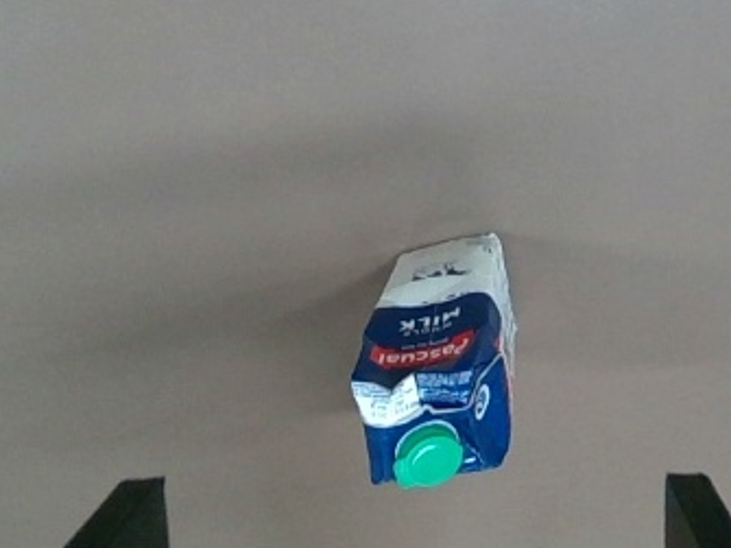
### Along the tool's pointing axis, how far past the tip is the milk at (439, 396), in centimetres?
24.0 cm

